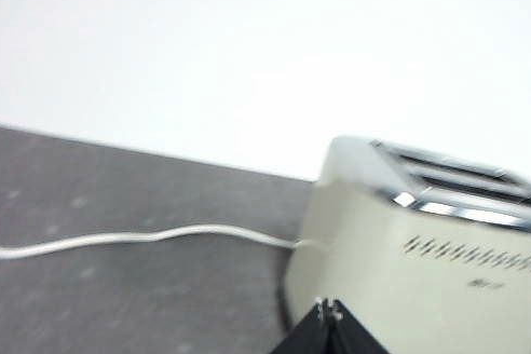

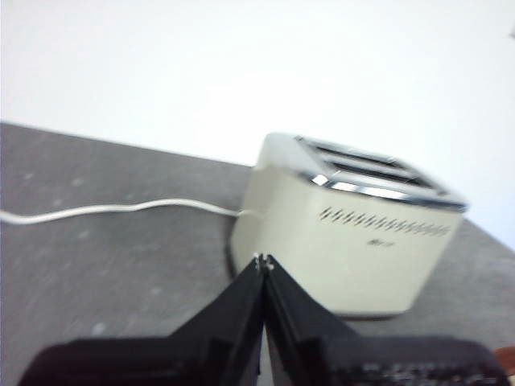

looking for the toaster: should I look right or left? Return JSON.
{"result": "right"}

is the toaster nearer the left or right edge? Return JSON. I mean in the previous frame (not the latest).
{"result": "right"}

